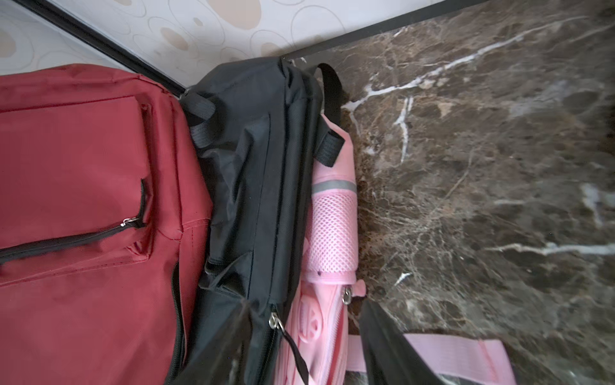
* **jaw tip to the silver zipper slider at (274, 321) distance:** 96 millimeters
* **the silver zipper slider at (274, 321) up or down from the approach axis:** down
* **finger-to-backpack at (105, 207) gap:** 270 millimeters
